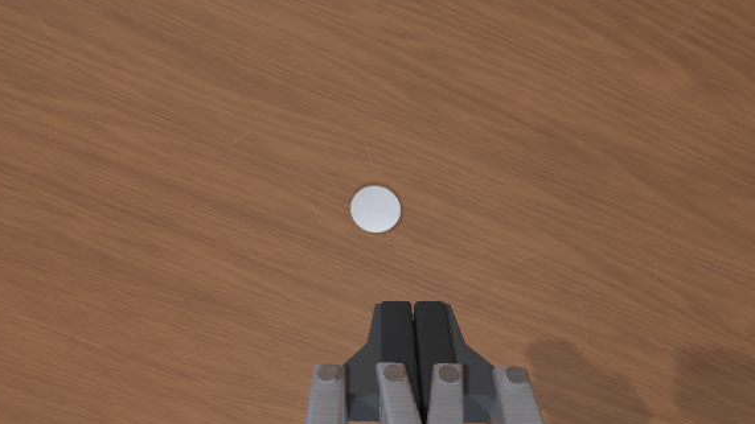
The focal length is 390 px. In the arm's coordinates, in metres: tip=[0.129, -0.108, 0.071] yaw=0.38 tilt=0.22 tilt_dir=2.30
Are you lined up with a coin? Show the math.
Coin: at (376, 209)
Spot straight below the gripper: (411, 197)
Gap right in the picture ≈ -0.018 m
Gap up in the picture ≈ -0.007 m
Picture right, in the arm's axes = (cos(yaw), sin(yaw)) = (cos(0.38), sin(0.38)) = (0.929, 0.371)
Picture up, in the arm's axes = (-sin(yaw), cos(yaw)) = (-0.371, 0.929)
Move = gap right × picture right + gap up × picture up = -0.018 × (0.929, 0.371) + (-0.007) × (-0.371, 0.929) = (-0.014, -0.013) m
New position = tip + move = (0.129, -0.108) + (-0.014, -0.013) = (0.115, -0.121) m
Distance to move = √((-0.014)² + (-0.013)²) = 0.019 m
Lined up (within 0.02 m)? 0.019 < 0.02, so yes
